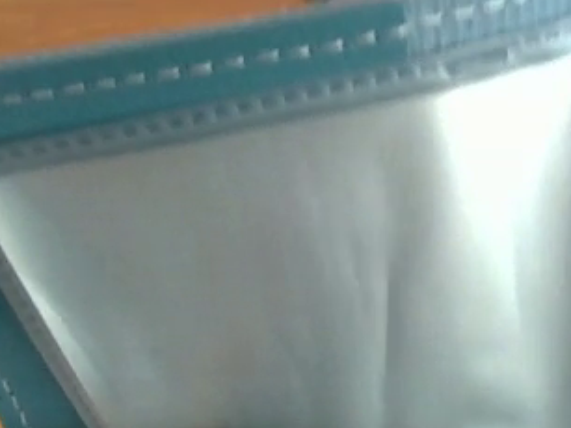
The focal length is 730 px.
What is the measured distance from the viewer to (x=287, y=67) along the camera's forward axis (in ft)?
0.231

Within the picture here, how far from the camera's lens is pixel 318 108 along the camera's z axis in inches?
2.86

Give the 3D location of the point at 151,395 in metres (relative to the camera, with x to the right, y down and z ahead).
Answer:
(-0.016, 0.023, 0.092)

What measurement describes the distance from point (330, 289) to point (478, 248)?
0.018 metres

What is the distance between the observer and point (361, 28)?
6.8 centimetres

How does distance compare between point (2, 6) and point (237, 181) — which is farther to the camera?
point (2, 6)

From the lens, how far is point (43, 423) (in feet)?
0.308

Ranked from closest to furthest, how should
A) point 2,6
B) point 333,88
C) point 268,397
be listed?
point 333,88 → point 268,397 → point 2,6

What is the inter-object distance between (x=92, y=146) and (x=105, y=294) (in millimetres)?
19

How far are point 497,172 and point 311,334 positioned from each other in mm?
29

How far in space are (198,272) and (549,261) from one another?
0.132 ft

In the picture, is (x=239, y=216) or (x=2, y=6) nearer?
(x=239, y=216)

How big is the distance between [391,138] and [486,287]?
2.2cm

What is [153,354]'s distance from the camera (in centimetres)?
8.9

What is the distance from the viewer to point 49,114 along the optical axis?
0.243 feet

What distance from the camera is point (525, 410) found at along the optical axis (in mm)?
91

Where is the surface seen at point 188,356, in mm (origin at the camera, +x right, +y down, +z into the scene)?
(-12, 17, 89)

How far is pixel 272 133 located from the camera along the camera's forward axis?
0.074 m

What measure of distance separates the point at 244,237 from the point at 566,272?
0.123 feet

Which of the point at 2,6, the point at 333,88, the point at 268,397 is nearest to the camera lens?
the point at 333,88

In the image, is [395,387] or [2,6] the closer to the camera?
[395,387]

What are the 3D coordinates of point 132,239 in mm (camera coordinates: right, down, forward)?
(-17, 3, 81)

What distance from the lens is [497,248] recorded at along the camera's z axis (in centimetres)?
8.1
